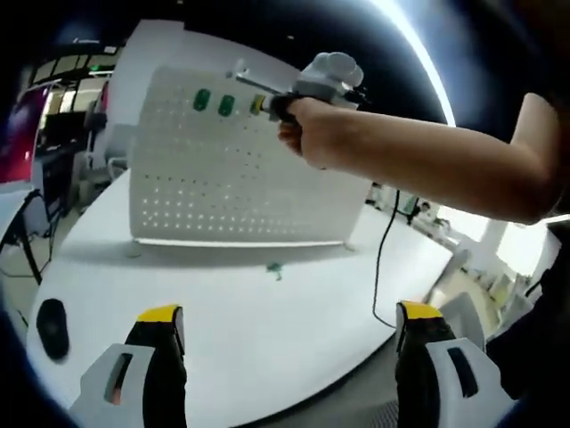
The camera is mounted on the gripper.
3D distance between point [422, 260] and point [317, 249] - 26.3 in
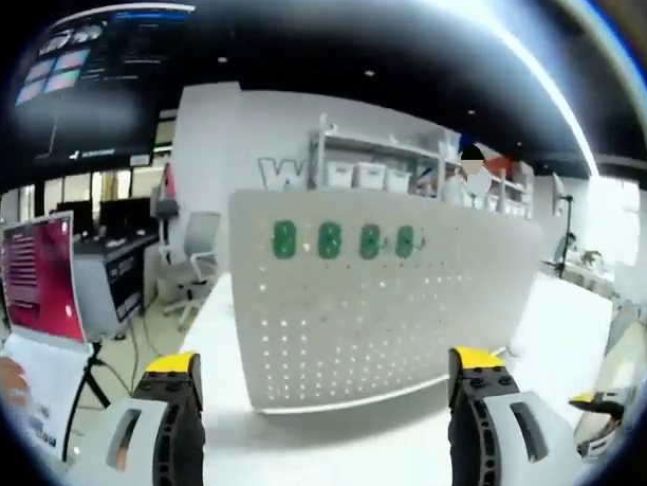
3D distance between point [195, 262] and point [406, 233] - 69.3 in
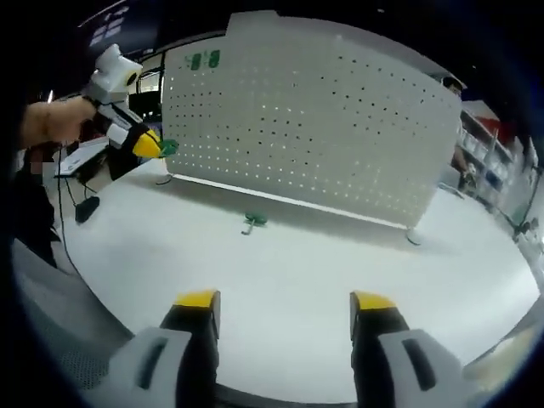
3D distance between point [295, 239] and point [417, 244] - 12.2 in
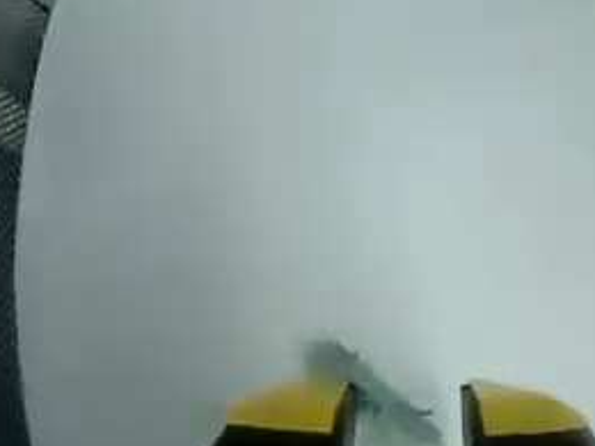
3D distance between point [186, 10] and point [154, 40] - 0.8 in
